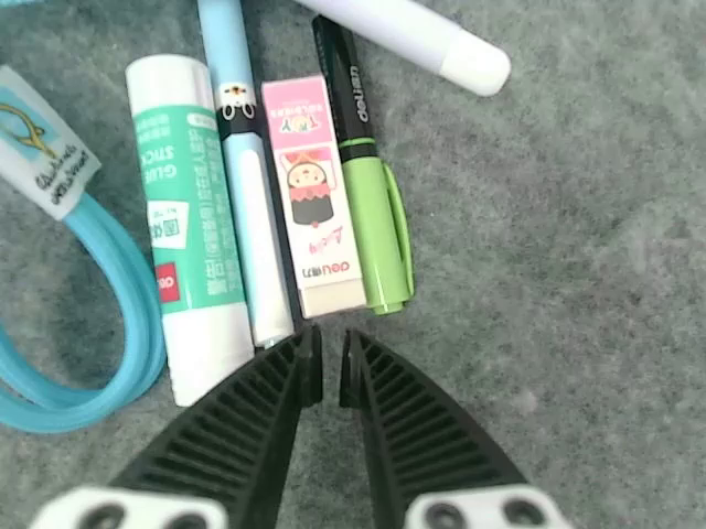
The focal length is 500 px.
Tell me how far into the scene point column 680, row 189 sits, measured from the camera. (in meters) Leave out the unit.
0.151
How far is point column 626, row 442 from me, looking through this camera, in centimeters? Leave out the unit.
14.3
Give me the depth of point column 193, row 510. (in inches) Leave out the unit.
2.7
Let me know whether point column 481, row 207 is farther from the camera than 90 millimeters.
yes
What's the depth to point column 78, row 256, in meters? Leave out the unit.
0.128
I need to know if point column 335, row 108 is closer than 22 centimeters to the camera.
yes
